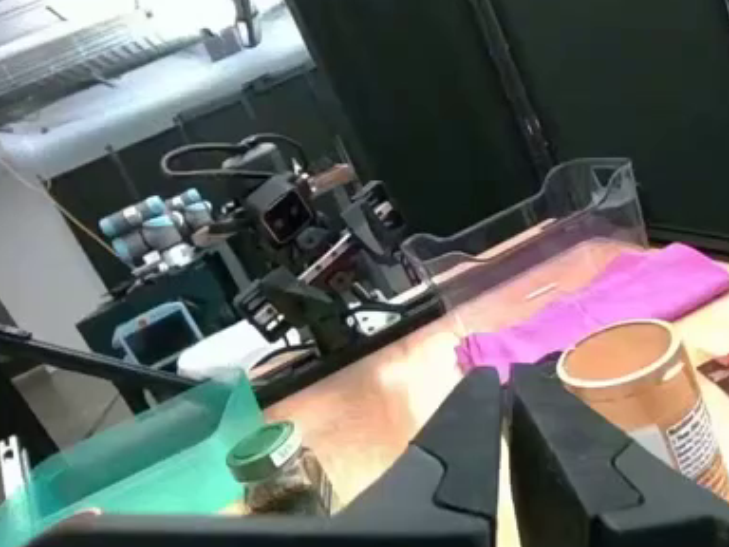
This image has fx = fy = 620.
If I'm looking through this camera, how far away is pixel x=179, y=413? About 74cm from the camera.
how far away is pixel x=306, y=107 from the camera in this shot It's roughly 499cm from the lens.
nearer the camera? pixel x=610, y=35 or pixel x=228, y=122 pixel x=610, y=35
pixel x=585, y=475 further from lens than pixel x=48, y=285 No
